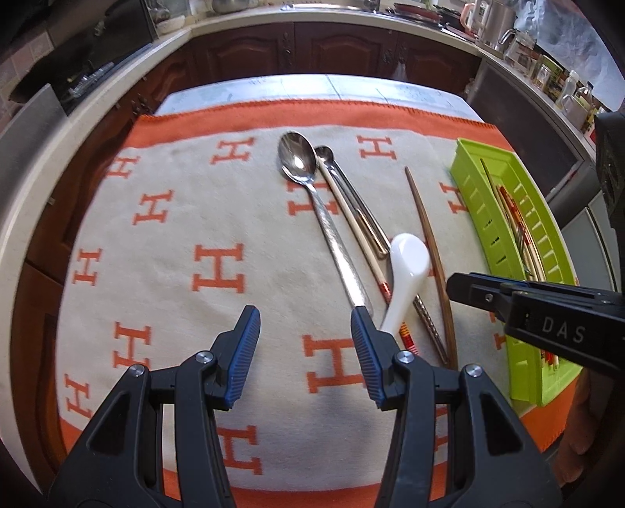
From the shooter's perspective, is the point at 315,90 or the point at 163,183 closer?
the point at 163,183

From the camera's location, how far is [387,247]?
0.624ft

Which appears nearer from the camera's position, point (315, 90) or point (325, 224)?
point (325, 224)

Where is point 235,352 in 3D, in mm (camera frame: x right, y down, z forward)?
(-26, 40, 81)

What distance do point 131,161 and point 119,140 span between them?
0.511 ft

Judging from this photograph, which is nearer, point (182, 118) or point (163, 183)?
point (163, 183)

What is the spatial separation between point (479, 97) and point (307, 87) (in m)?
0.765

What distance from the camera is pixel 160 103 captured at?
1.450ft

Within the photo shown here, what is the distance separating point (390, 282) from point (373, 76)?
2.721 ft

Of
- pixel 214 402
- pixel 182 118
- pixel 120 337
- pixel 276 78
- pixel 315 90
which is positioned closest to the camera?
pixel 214 402

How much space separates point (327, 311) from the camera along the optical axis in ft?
0.555

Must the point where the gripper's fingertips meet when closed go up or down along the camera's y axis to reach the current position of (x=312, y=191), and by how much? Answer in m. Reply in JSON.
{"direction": "up", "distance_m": 0.085}

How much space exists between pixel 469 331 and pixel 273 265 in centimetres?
17.4

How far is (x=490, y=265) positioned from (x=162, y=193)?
1.137 feet

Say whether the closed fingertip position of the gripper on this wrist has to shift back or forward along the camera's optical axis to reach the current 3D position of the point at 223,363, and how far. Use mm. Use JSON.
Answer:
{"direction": "back", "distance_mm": 56}

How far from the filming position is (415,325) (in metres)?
0.162

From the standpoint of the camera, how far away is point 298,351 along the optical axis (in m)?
0.155

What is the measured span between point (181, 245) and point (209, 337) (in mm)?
85

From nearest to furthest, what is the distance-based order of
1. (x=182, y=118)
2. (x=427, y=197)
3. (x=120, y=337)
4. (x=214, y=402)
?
(x=214, y=402), (x=120, y=337), (x=427, y=197), (x=182, y=118)

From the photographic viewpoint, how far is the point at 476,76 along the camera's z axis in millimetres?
577

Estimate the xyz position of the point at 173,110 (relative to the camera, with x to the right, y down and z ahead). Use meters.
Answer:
(-0.231, -0.234, 0.323)

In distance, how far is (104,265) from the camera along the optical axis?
179 millimetres

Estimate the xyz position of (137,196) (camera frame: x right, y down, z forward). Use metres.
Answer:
(-0.193, -0.056, 0.221)

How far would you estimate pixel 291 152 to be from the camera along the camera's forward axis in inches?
8.78

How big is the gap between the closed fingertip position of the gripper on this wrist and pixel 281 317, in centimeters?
4.3

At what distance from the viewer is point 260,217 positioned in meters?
0.207

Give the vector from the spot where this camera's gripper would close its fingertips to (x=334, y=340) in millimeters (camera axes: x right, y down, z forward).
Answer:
(20, 32, 28)
